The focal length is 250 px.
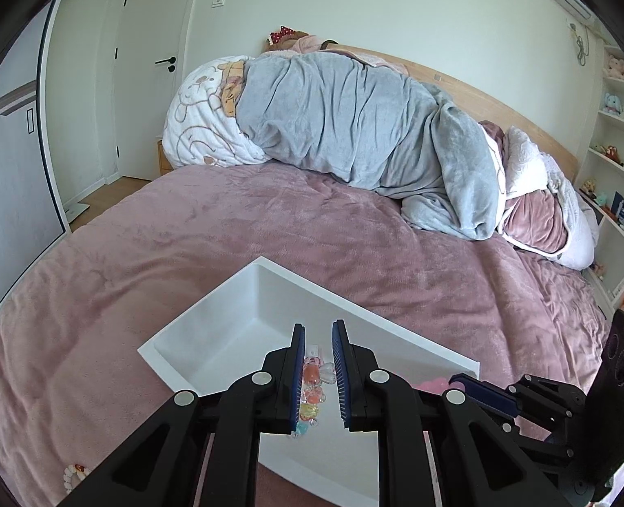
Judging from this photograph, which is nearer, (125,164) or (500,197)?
(500,197)

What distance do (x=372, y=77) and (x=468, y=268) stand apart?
61.1 cm

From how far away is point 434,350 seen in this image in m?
0.221

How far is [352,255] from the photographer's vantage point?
48.6 centimetres

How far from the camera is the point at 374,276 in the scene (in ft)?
1.457

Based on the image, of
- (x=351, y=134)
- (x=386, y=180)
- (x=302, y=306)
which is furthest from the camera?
(x=386, y=180)

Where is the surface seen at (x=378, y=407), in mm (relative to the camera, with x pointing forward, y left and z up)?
(66, -21, -48)

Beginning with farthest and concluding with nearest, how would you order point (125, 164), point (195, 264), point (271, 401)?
1. point (125, 164)
2. point (195, 264)
3. point (271, 401)

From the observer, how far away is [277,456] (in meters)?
0.128

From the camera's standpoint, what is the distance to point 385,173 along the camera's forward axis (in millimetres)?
706

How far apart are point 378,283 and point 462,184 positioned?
0.356 metres

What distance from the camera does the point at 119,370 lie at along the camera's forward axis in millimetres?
211

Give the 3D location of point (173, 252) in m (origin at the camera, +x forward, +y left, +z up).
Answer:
(0.386, 0.237, 0.005)

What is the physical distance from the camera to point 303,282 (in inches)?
11.06

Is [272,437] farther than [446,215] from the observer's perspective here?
No

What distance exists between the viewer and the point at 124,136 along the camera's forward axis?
1527 mm

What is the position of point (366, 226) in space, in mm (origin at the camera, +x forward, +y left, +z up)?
(579, -129, 63)

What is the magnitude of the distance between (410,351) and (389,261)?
10.58 inches

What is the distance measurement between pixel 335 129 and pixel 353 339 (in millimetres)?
589

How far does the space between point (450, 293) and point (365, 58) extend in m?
0.781

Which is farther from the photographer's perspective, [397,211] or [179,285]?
[397,211]

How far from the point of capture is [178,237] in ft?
1.360

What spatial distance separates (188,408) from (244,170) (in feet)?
2.406
